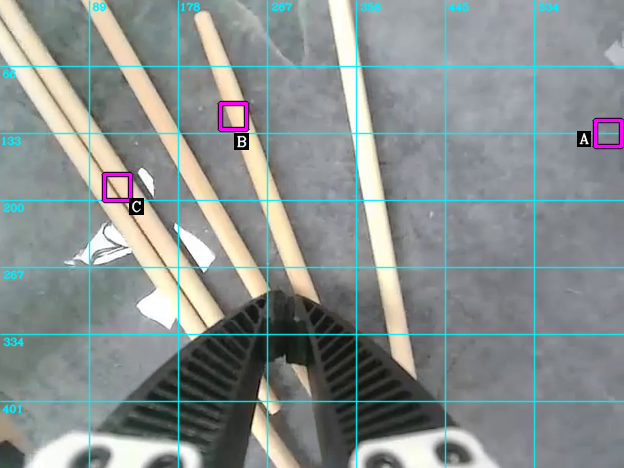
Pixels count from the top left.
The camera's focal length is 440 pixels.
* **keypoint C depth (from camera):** 130 mm
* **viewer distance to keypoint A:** 117 mm
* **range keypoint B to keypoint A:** 101 mm
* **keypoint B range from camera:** 124 mm
